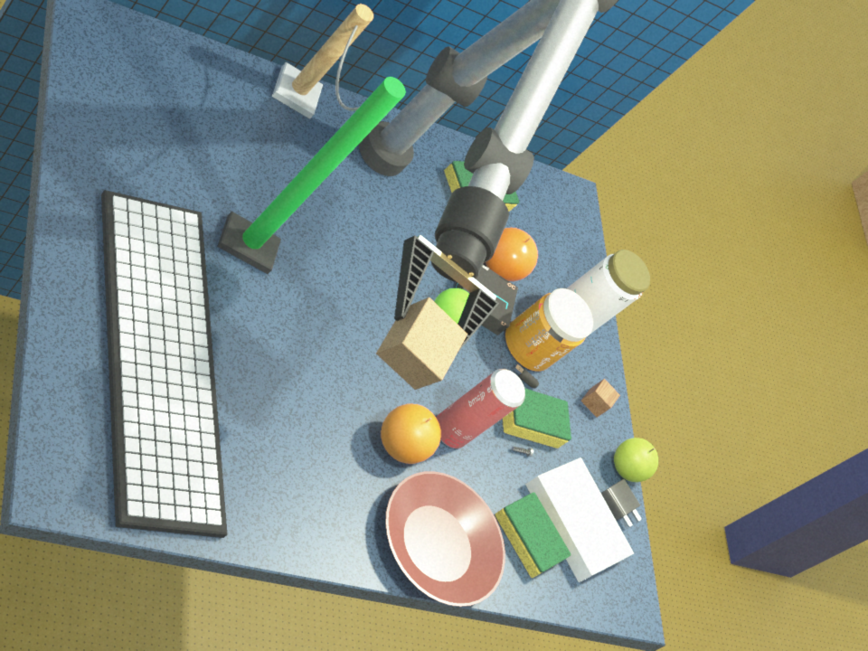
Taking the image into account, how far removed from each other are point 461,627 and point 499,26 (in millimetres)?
1442

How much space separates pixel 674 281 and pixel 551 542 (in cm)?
203.3

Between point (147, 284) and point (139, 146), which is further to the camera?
point (139, 146)

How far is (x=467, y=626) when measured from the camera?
9.854ft

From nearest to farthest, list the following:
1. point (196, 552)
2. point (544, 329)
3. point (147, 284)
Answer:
point (196, 552) < point (147, 284) < point (544, 329)

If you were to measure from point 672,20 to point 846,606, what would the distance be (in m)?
1.929

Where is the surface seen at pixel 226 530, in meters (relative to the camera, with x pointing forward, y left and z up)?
(1.719, 0.232, -0.229)

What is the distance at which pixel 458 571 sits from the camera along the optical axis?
1894 millimetres

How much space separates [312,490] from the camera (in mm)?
1831

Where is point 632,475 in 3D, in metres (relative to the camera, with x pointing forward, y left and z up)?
(2.116, -0.274, -0.206)

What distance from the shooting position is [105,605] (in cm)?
258.5

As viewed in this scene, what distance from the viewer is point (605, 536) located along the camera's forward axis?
2032mm

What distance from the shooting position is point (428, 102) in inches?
81.36

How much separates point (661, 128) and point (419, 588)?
2622 mm

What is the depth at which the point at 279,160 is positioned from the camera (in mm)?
2065

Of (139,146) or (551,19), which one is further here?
(139,146)

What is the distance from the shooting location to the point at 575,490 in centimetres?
204.1
